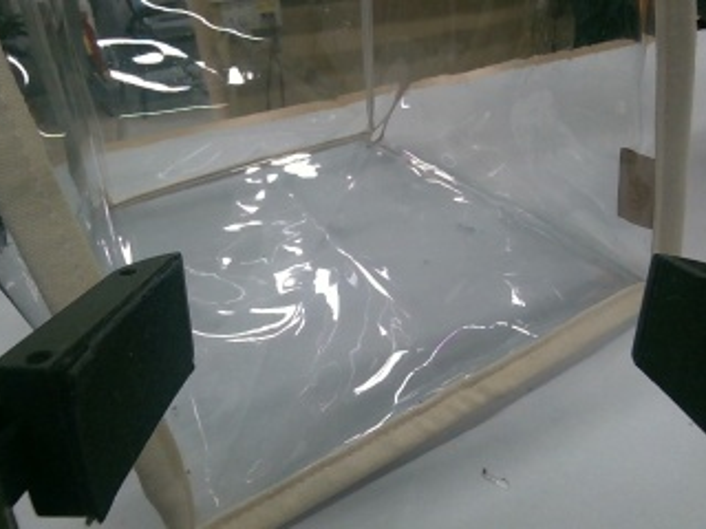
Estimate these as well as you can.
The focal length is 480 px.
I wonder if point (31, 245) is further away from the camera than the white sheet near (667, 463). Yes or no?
No

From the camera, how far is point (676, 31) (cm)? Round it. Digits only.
15

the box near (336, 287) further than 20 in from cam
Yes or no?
No

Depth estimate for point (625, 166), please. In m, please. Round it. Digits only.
0.20

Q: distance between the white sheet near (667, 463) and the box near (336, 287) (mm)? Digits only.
141

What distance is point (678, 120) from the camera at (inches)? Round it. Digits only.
7

